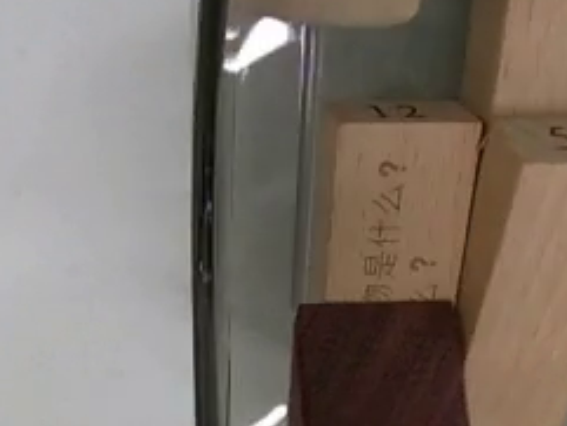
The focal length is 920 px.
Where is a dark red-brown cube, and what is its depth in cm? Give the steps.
Pixel: (377, 417)
Endpoints: (289, 397), (463, 390)
Size in pixels = √((463 − 289)² + (397 − 390)²) = 174 px
Actual size ≈ 2.8 cm
Distance = focal length × actual size ÷ size in pixels = 920 × 2.8 ÷ 174 = 14.8 cm
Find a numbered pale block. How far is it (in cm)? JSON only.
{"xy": [565, 189], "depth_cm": 13.3}
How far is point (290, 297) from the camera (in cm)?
21.5
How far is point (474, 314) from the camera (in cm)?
14.8
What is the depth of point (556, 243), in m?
0.139
